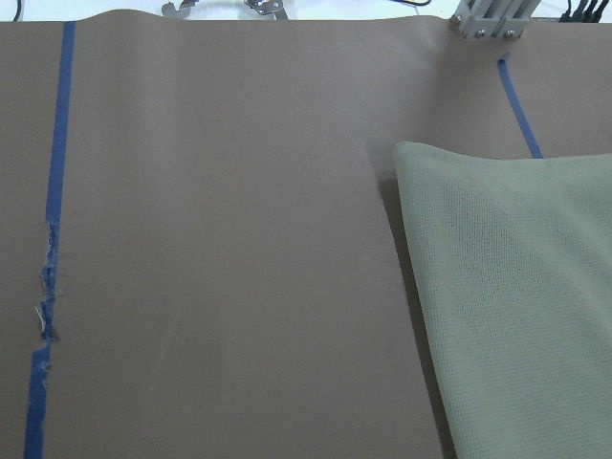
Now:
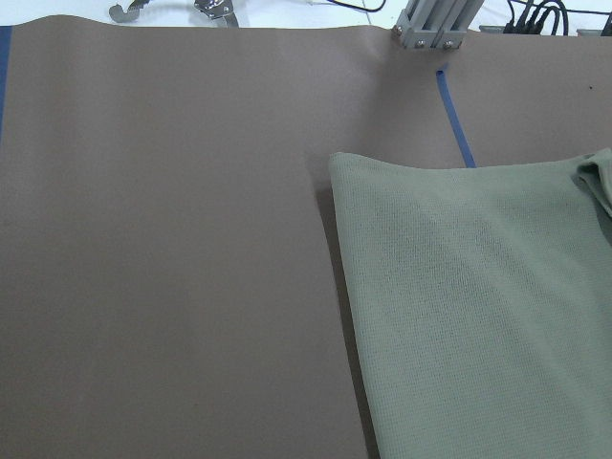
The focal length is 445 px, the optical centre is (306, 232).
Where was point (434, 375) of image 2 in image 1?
[511, 373]
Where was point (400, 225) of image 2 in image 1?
[467, 217]
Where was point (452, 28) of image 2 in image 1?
[515, 16]
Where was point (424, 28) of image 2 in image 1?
[485, 16]
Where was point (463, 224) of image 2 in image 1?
[533, 216]
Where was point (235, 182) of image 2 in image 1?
[298, 173]
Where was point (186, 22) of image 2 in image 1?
[237, 18]
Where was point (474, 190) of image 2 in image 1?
[544, 182]
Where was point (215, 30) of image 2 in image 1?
[272, 22]
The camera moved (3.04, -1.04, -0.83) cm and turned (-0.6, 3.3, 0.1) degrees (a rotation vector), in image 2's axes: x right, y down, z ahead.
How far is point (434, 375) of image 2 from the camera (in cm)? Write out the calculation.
In image 1: (511, 373)
Lens distortion: small
Without the rotation = (511, 373) rotated by (0.6, -3.3, -0.1) degrees = (480, 364)
Parallax in x = 480 − 434 = 46 px
Pixels from centre = 480 − 306 = 174 px
Depth = (focal length × move right − pixels from centre × move ahead) ÷ parallax = (445 × 3.04 − 174 × (-0.83)) ÷ 46 = (1352.8 − (-144.42)) ÷ 46 = 1497.22 ÷ 46 = 32.5 cm
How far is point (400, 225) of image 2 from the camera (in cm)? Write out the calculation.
In image 1: (467, 217)
Lens distortion: small
Without the rotation = (467, 217) rotated by (0.6, -3.3, -0.1) degrees = (439, 212)
Parallax in x = 439 − 400 = 39 px
Pixels from centre = 439 − 306 = 133 px
Depth = (focal length × move right − pixels from centre × move ahead) ÷ parallax = (445 × 3.04 − 133 × (-0.83)) ÷ 39 = (1352.8 − (-110.39)) ÷ 39 = 1463.19 ÷ 39 = 37.5 cm
